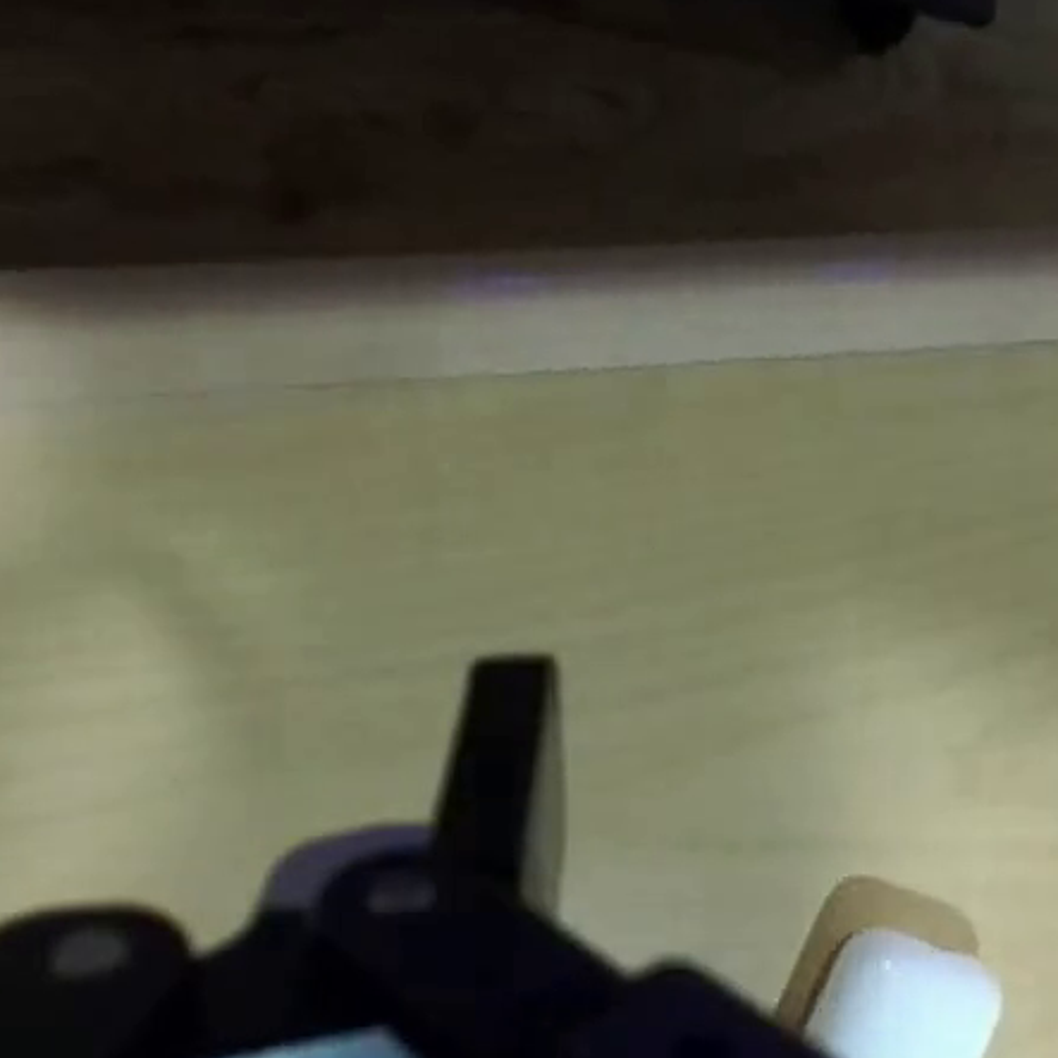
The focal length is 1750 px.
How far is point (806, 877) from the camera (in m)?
0.426
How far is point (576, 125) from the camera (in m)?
1.202
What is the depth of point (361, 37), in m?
1.155
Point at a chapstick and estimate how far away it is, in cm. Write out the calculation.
Pixel: (901, 1023)
Edge pixels: (825, 981), (985, 1055)
Apparent size = sqrt((985 - 825)^2 + (1055 - 981)^2) = 176 px
Physical size ≈ 4.2 cm
Distance = focal length * physical size / apparent size = 1750 * 4.2 / 176 = 41.8 cm
